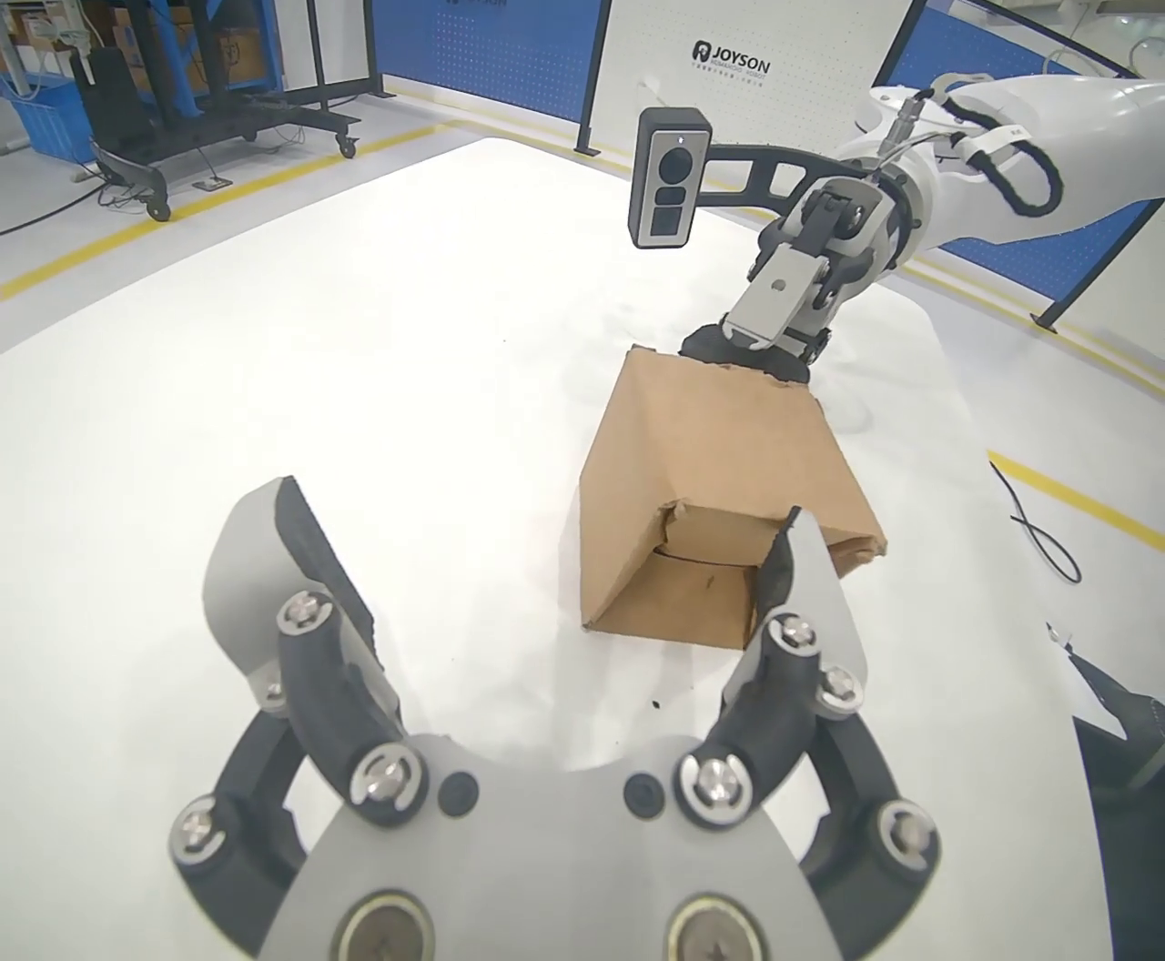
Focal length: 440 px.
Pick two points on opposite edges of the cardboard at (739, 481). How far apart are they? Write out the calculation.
True size ≈ 11.3 cm
Edges: (706, 644), (762, 373)
Apparent size = sqrt((762 - 706)^2 + (644 - 373)^2) = 277 px
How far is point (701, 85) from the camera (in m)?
2.188
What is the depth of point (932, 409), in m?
0.357
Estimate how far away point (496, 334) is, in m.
0.295
